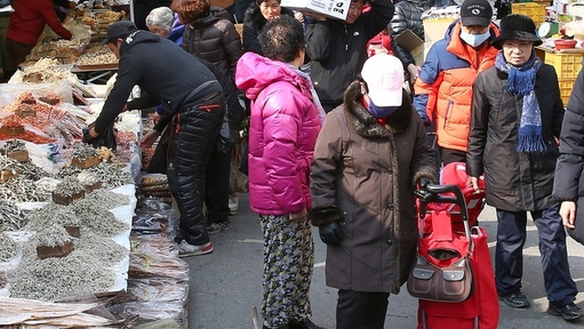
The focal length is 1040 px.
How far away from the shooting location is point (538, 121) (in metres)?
6.31

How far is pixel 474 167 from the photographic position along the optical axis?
6632 mm

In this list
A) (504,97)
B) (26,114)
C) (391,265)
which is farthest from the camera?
(26,114)

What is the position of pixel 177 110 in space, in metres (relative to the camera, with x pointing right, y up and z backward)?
(-0.85, 0.40, -7.75)

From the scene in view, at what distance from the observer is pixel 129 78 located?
7716mm

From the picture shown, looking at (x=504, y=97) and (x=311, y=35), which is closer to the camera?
(x=504, y=97)

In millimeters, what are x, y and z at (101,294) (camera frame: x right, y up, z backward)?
(-1007, -684, -5460)

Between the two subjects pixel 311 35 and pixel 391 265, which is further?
pixel 311 35

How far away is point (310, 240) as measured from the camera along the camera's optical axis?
6.11 metres

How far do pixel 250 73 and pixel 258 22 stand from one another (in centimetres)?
366

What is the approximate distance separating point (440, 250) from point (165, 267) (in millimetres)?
2049

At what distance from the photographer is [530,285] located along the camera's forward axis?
23.7ft

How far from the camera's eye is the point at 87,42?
13.8 m

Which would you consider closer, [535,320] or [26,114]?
[535,320]

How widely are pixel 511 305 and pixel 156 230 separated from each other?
8.74 feet

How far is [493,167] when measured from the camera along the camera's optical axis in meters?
6.56

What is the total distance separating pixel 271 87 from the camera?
599 cm

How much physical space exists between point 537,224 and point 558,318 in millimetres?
598

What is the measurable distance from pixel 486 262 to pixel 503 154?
1.13m

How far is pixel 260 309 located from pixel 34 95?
435 cm

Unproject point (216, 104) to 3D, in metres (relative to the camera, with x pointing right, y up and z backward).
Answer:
(-0.56, 0.45, -7.74)

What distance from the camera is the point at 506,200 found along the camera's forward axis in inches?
257

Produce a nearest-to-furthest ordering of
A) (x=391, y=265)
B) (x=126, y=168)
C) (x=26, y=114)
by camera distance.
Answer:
(x=391, y=265), (x=126, y=168), (x=26, y=114)
